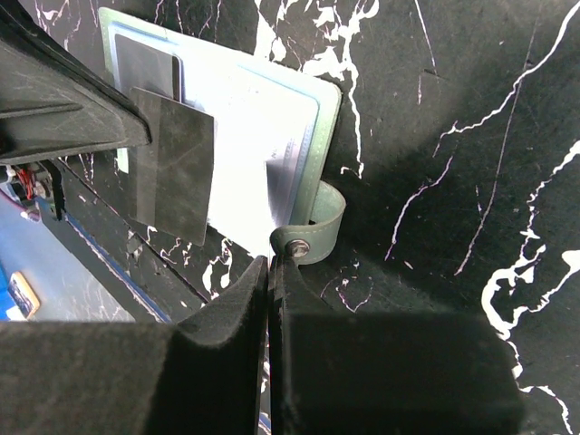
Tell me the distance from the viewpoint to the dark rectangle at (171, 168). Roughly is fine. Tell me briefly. It's roughly 21 cm from the lens.
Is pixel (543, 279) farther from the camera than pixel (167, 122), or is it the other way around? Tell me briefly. Pixel (167, 122) is the more distant one.
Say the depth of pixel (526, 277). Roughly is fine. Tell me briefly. 13 cm.
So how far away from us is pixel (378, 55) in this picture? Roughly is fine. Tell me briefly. 13 cm or so.
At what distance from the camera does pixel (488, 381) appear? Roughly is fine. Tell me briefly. Roughly 3 cm.
